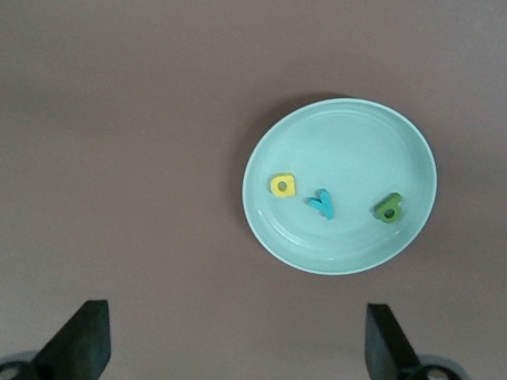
Before grasping the blue plate located at (353, 149), what lateral and vertical alignment move is needed in meters?
0.100 right, then 0.031 up

Given the gripper's current pointing direction, how far ahead of the fingertips is the blue plate located at (353, 149) in meters? Digits only.
0.292

